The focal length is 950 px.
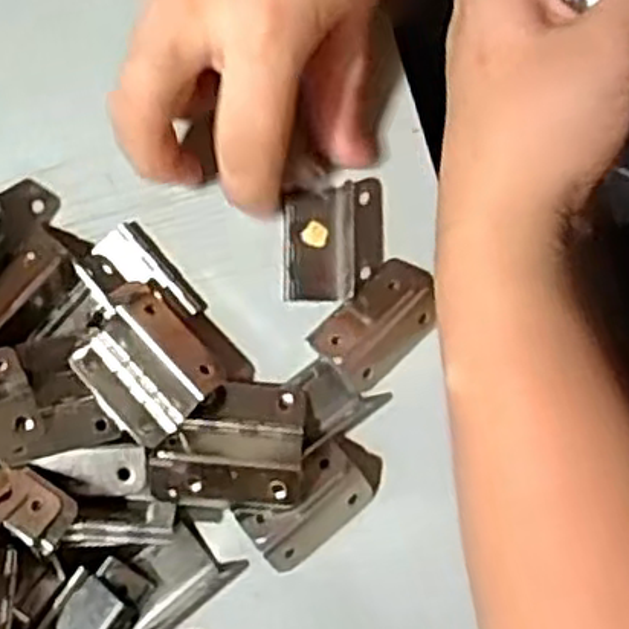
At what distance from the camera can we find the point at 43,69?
341 millimetres

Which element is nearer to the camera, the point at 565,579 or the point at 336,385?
the point at 565,579

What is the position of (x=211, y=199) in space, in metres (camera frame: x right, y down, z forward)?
(-0.037, -0.041, 0.333)

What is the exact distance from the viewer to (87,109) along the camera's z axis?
338mm

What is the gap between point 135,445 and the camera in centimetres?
30.3

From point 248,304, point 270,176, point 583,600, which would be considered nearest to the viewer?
point 583,600

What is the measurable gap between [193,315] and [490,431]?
0.349ft

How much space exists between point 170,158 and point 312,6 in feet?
0.220

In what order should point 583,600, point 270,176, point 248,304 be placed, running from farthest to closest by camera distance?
point 248,304, point 270,176, point 583,600

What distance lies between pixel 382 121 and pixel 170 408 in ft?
0.412

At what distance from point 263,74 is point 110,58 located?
9.0cm

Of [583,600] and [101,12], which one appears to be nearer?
[583,600]

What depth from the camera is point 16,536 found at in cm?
28.5

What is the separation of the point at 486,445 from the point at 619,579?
48 mm

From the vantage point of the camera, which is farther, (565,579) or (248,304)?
(248,304)

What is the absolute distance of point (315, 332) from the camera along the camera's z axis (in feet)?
1.069

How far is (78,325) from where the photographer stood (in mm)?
323

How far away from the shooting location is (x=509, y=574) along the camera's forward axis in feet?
0.913

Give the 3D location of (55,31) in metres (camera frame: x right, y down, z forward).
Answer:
(-0.097, -0.107, 0.345)

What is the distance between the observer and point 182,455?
0.302 m

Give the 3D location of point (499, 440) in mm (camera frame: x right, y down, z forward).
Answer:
(53, 36, 282)

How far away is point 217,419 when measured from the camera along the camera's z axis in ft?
1.031

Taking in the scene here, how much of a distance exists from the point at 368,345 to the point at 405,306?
1.8 centimetres
